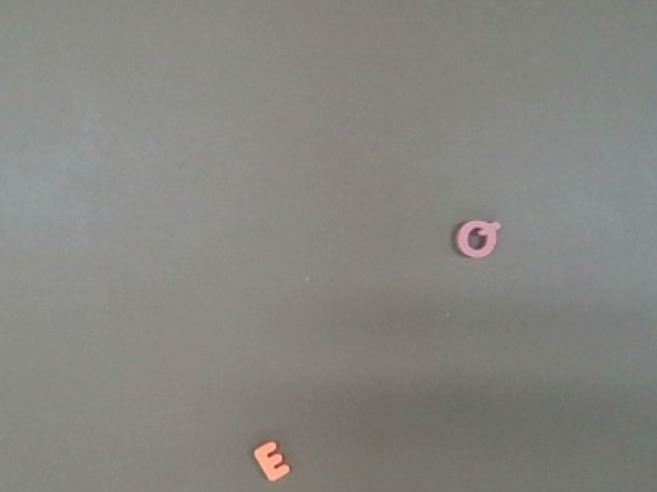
Q1. From this vantage point, how far off is the spot at pixel (623, 350)?
A1. 64.7 cm

Q2. Range to the spot at pixel (68, 361)?
A2. 59.0 cm

Q3. How far does the camera sit from the spot at pixel (460, 311)?
A3. 62.9 cm

Q4. Report the point-to-point distance between the spot at pixel (288, 469) and the spot at pixel (460, 311).
A4. 20.4 cm

